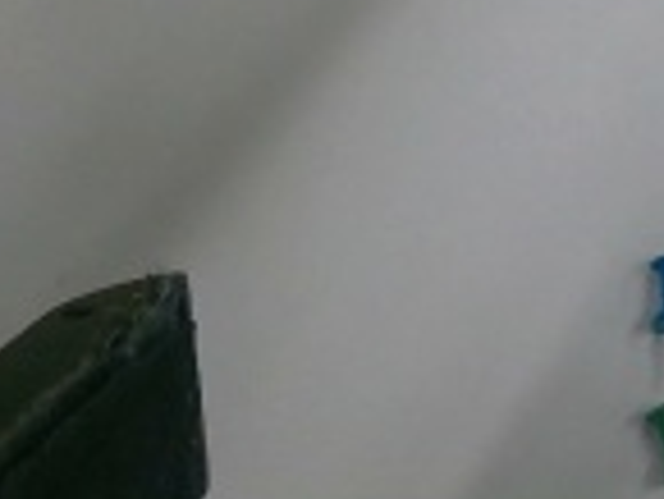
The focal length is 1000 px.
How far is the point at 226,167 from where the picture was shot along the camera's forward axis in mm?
190

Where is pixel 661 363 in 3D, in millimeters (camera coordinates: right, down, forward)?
(59, 21, 171)

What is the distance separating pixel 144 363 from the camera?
0.281ft

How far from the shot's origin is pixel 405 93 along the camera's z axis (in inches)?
7.55

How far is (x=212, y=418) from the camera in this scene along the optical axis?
0.580ft

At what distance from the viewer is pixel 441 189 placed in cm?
18.5

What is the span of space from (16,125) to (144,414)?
0.123 metres

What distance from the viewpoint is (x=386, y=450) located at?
17.2 cm

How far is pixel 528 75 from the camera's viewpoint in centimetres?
19.1

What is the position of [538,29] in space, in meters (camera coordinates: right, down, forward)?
(0.041, -0.044, 0.194)

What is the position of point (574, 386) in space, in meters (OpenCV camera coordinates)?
(0.043, 0.024, 0.171)

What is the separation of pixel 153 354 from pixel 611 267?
11.2cm

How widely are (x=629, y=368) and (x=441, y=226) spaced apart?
0.043 metres

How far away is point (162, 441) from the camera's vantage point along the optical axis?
8.8 centimetres

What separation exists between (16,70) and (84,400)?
0.136 m

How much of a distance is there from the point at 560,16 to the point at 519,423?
0.082 m

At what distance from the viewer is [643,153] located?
18.3cm
